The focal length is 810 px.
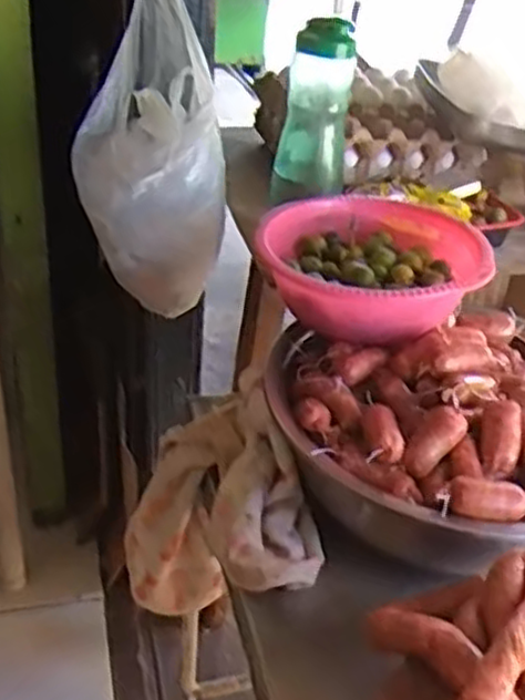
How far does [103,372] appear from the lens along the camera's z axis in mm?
1638

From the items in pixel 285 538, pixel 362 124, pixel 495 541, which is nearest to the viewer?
pixel 495 541

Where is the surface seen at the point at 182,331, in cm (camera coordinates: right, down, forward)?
(-15.0, -3.4, 151.3)

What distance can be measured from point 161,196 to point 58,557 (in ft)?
2.90

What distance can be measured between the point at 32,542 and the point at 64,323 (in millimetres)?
456

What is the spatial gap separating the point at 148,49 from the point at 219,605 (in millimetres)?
1021

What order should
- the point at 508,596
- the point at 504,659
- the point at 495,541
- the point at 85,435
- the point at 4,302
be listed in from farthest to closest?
the point at 85,435
the point at 4,302
the point at 495,541
the point at 508,596
the point at 504,659

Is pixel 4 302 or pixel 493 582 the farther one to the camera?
pixel 4 302

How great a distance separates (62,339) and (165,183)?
63.6cm

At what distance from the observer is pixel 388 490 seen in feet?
2.24

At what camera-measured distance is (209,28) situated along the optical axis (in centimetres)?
113.6

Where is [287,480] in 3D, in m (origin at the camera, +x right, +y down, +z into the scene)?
(0.024, 0.126, 0.781)

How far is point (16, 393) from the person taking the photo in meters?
1.65

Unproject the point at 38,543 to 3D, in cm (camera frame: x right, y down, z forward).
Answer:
(-45.7, 39.4, 164.8)

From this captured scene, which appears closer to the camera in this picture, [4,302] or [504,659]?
[504,659]

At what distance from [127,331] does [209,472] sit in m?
0.81

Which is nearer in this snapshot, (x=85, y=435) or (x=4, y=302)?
(x=4, y=302)

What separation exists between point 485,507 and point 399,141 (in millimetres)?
584

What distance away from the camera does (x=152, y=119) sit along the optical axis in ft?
3.40

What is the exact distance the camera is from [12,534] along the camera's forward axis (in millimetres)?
1442

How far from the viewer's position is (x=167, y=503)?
858mm

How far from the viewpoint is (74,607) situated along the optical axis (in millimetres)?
1523

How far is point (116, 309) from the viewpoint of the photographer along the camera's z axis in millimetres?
1554
